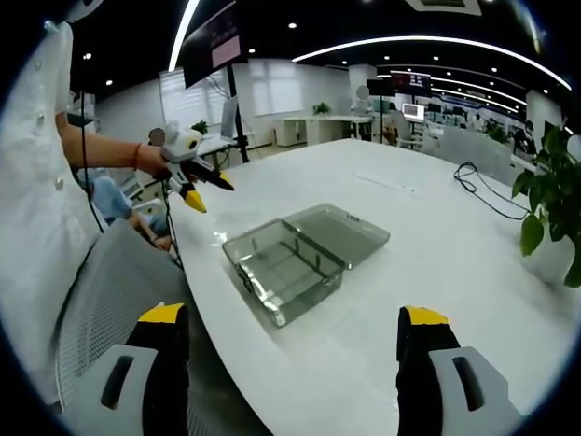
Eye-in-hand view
1. Relative to the camera, is pixel <198, 197> nearer than pixel <405, 317>? (yes/no)
no
2. How much extra distance from the camera does pixel <284, 64> have compared with pixel <345, 303>, in cm? Number only.
423.1
3. Out of pixel <304, 217> and pixel <298, 235>, which one is the farther away?
pixel <304, 217>
4. For this image, is pixel <289, 143> less than 400 centimetres away from the camera? (yes/no)
no
